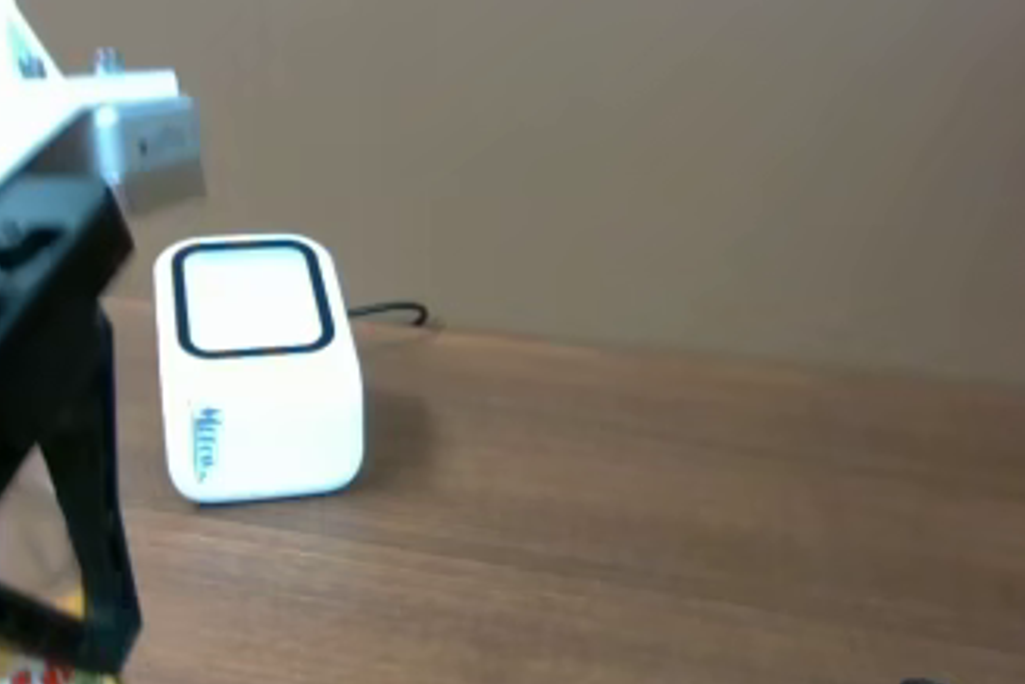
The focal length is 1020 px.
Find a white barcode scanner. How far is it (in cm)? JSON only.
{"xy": [257, 357], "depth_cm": 46.4}
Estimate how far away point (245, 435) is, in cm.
45.8
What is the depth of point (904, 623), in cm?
40.2
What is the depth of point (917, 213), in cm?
57.0
